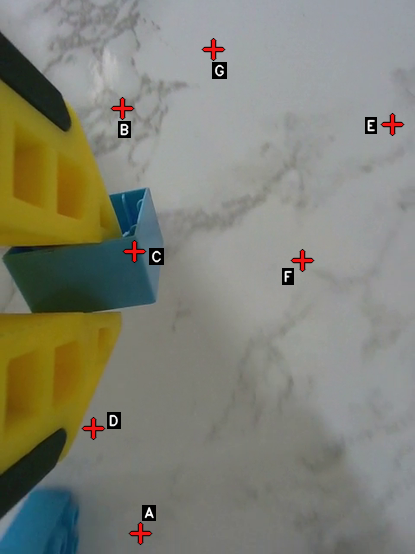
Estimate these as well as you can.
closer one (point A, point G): point G
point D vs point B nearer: point B
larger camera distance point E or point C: point E
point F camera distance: 151 mm
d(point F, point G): 95 mm
